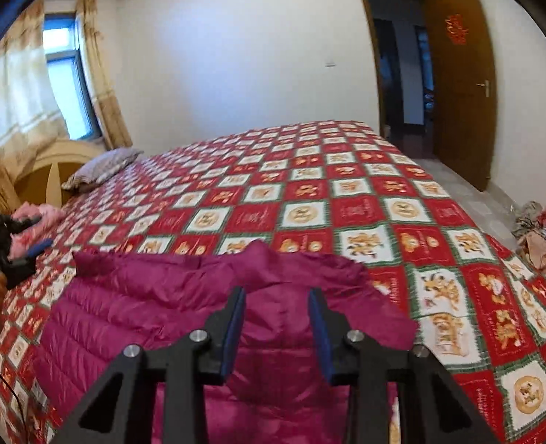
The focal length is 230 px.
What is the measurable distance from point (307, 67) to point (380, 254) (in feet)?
6.70

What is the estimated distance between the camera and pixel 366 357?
6.0 centimetres

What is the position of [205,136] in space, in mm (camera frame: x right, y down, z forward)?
(-687, -879, 2113)

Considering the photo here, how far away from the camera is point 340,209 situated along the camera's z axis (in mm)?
388

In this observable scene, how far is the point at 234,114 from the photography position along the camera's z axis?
1.99 meters

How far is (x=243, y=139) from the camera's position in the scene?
1.05 m

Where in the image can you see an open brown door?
[460,92]

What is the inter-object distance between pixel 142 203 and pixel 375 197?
648 millimetres

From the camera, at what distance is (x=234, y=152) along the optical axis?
85.7 cm

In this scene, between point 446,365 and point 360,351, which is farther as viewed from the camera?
point 446,365

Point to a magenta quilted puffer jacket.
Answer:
(178, 316)

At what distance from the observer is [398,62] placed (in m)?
2.62

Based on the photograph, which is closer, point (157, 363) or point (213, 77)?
point (157, 363)

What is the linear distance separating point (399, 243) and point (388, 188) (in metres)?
0.18

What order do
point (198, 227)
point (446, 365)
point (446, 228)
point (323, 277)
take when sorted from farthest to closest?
point (198, 227) > point (446, 228) > point (323, 277) > point (446, 365)

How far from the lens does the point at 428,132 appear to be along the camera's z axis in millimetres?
2913

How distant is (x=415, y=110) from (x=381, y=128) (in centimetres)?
207.6

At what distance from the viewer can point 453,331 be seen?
15.6 centimetres

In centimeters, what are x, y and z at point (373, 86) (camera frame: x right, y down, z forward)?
(94.4, -130.6, 171.5)

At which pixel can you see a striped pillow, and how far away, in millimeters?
(104,166), 1174 millimeters
